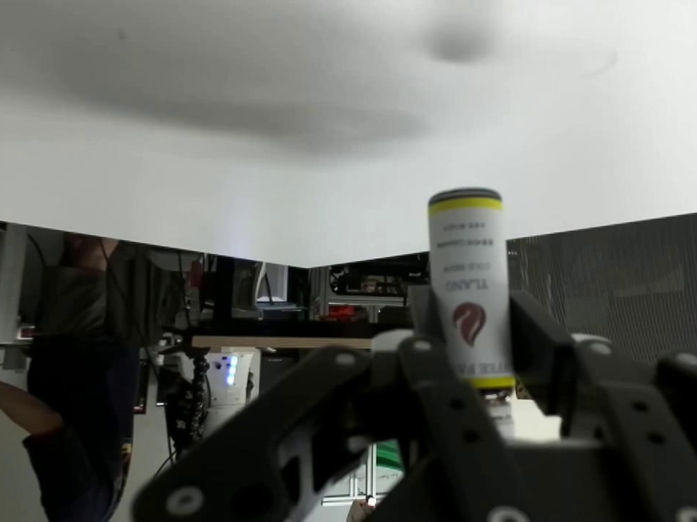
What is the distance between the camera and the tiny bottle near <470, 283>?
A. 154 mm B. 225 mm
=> A.
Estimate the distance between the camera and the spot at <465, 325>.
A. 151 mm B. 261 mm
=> A.
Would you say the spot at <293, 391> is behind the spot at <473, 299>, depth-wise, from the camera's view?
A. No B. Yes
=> A.
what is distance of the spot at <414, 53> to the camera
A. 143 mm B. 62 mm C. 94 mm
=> A.
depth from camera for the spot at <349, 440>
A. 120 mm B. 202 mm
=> A.
